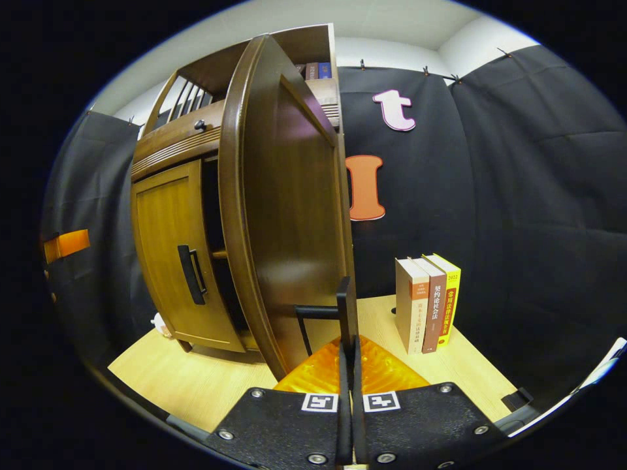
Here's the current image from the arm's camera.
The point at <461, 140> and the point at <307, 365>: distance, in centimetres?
127.1 cm

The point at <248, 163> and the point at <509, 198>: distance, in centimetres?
107.3 cm

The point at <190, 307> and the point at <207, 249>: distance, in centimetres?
21.4 cm

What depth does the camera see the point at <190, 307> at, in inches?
18.5 in

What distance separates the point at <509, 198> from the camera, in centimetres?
63.4 cm

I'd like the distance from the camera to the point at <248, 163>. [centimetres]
11.8 cm

